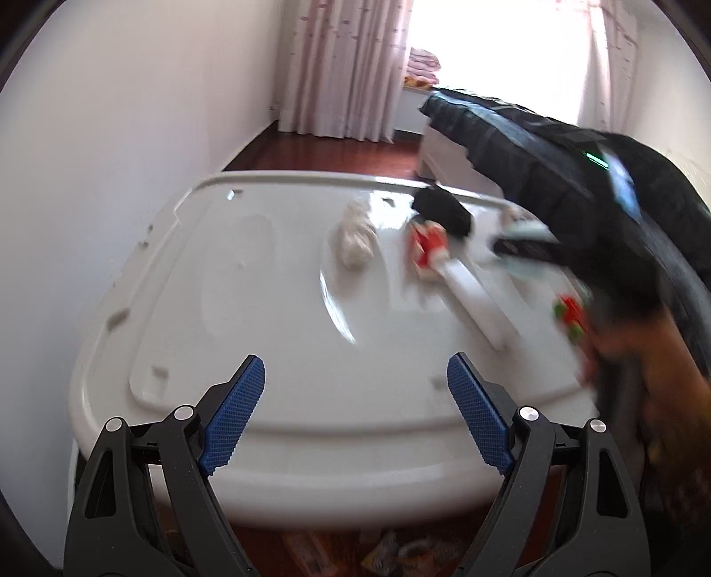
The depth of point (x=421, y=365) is twenty-one centimetres.
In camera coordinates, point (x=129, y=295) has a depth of twenty centimetres.
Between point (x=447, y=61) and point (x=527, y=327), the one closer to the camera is point (x=527, y=327).
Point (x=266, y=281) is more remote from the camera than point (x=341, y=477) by eleven centimetres.
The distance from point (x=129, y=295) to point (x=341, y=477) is twenty-five centimetres.
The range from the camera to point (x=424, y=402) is nineteen centimetres.
